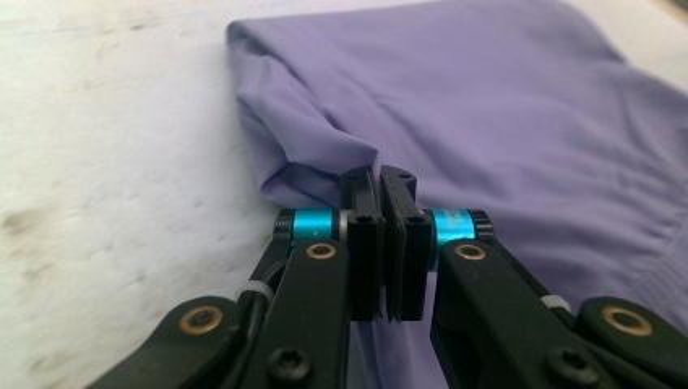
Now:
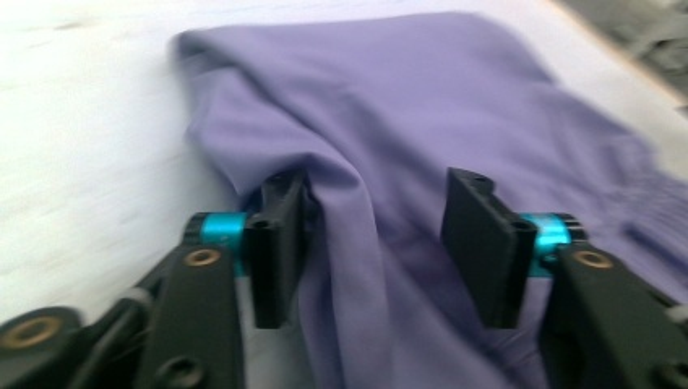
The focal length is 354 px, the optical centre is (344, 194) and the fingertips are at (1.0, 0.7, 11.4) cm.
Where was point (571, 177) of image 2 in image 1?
[641, 163]
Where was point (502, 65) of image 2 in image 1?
[561, 46]
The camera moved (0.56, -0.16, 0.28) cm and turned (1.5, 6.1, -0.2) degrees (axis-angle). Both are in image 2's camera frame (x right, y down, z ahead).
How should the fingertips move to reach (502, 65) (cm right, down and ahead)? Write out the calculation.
Same point in image 1: (561, 46)
Lens distortion: small
Without the rotation = (561, 46) rotated by (-1.5, -6.1, 0.2) degrees = (511, 65)
Disparity in x = 511 − 502 = 9 px, too small to triangulate
Depth by eye ≈ 21.0 cm
Right of the camera = (x − centre x) × depth ÷ focal length = (502 − 344) × 21.0 ÷ 354 = 9.4 cm
Down from the camera = (y − centre y) × depth ÷ focal length = (65 − 194) × 21.0 ÷ 354 = -7.7 cm
From the fingertips = (right, down, depth) − fingertips = (9.4, -7.7, 21.0) − (1.0, 0.7, 11.4) = (8.4, -8.4, 9.6) cm
Between the fingers? no
